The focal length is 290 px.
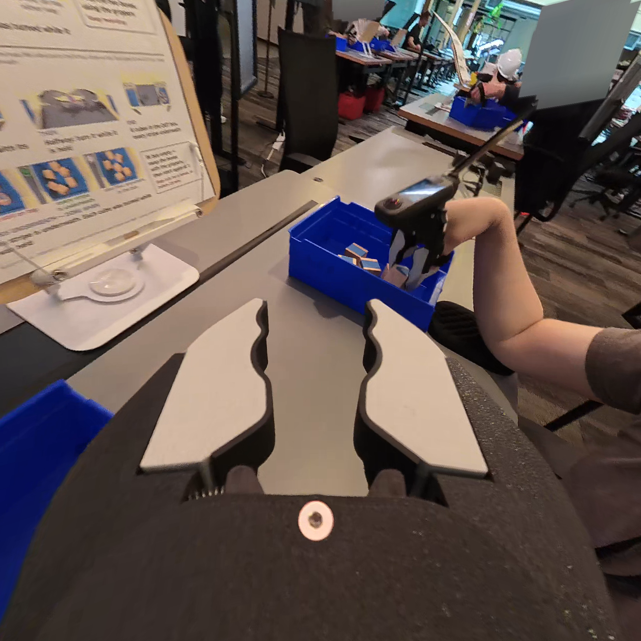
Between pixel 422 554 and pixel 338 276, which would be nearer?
pixel 422 554

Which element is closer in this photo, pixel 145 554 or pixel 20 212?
pixel 145 554

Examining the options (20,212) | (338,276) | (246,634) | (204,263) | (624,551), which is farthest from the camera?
(204,263)

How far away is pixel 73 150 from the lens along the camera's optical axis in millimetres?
284

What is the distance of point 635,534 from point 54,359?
0.697 metres

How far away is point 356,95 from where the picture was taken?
424.9 cm

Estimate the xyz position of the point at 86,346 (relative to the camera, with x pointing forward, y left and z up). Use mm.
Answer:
(384, 314, -34)

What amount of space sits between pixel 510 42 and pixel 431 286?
20.857ft

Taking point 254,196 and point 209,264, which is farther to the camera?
point 254,196

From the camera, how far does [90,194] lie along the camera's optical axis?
30.3 cm

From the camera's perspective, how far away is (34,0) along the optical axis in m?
0.243

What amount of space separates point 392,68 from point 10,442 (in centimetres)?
616.1

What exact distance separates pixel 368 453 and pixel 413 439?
1.3 centimetres

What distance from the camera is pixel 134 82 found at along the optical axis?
31.9cm

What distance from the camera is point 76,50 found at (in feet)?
0.890

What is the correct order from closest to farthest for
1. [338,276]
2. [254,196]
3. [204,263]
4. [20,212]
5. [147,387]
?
[147,387], [20,212], [338,276], [204,263], [254,196]

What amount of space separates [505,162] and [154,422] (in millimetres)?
2085

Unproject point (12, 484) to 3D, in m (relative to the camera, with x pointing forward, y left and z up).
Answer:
(0.256, 0.277, -0.147)

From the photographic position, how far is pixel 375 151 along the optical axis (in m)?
1.358

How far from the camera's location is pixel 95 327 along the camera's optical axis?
1.332 feet

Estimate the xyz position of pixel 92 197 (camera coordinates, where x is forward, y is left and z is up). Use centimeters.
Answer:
(30.6, 24.4, 13.2)

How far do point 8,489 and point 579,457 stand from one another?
0.875 metres

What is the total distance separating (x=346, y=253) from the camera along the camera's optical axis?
62.4cm
